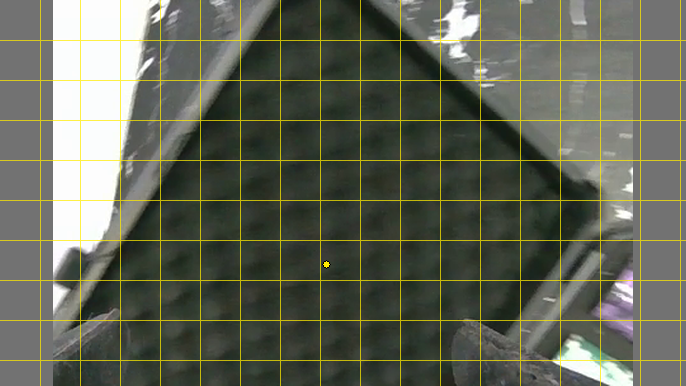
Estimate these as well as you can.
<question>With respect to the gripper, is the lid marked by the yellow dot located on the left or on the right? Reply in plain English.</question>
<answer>Right, I think.</answer>
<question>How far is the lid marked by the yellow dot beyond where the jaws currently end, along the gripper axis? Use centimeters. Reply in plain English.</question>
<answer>9.3 cm more.</answer>
